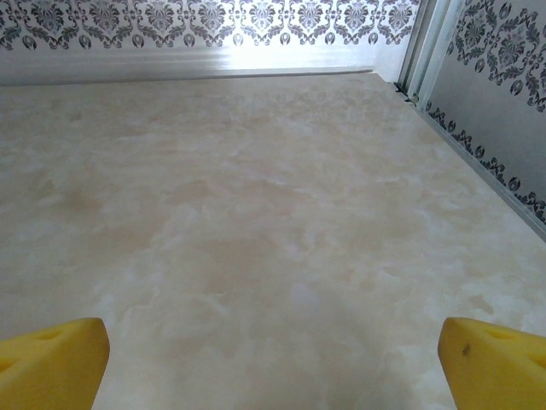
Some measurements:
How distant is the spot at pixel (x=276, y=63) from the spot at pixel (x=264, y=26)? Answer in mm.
48
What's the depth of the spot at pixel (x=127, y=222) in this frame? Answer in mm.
240
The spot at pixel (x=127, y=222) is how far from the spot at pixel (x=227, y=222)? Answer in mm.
71
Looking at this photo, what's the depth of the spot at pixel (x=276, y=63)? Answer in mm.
445
